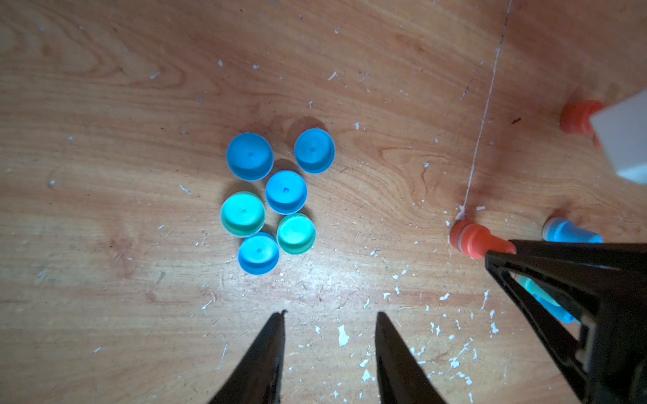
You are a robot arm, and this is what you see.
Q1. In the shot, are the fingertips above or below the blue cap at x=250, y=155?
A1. below

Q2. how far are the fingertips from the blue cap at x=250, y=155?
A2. 9.5 cm

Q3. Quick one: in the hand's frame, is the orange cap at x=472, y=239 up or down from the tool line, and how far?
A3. 2.5 cm down

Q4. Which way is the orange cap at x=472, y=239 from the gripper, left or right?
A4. right

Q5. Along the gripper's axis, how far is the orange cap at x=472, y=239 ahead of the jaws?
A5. 8.7 cm

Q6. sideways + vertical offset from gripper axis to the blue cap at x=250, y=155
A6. 4.6 cm left, 4.7 cm up

